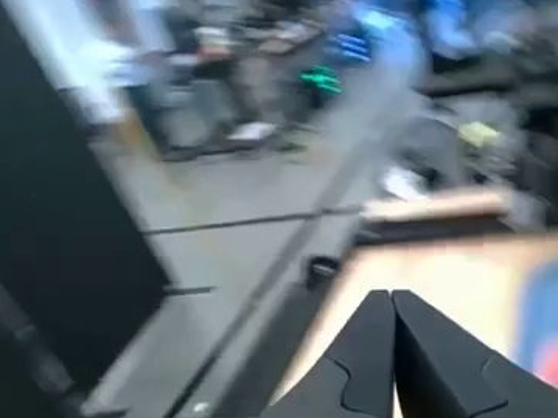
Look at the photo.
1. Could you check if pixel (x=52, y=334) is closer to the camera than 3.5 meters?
yes
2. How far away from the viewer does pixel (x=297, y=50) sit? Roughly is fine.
4.5 meters
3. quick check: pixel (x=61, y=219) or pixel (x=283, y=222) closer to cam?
pixel (x=61, y=219)
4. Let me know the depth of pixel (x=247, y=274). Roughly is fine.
2.7 meters
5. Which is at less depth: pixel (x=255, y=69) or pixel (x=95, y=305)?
pixel (x=95, y=305)
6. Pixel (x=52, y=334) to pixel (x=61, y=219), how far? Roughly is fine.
0.4 meters
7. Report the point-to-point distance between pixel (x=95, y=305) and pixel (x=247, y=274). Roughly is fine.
1.0 meters
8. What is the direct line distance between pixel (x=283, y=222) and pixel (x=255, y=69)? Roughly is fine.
1.8 meters
